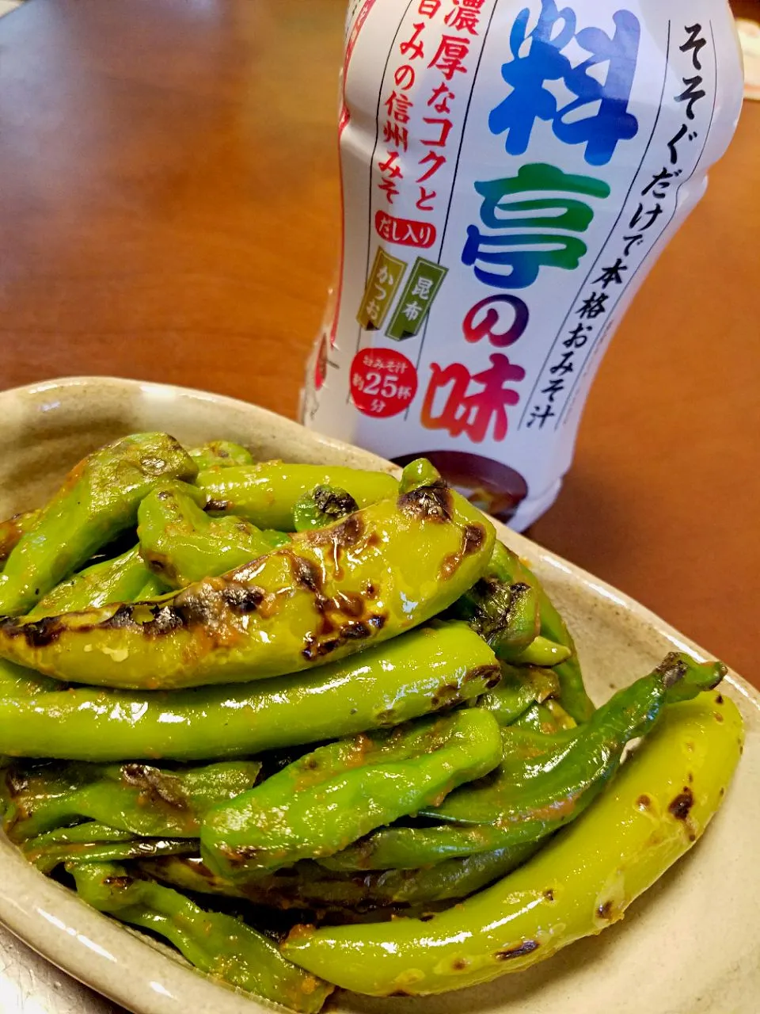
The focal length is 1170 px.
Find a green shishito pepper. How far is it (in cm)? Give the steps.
Position in the image: (553, 876)
Edges: (355, 989), (740, 750)
Size in pixels = sqrt((740 - 355)^2 + (989 - 750)^2) = 453 px
Physical size: about 8.5 cm
Distance = focal length * physical size / size in pixels = 1170 * 8.5 / 453 = 22.0 cm
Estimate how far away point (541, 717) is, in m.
0.241
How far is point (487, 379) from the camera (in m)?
0.287
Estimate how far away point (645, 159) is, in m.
0.241
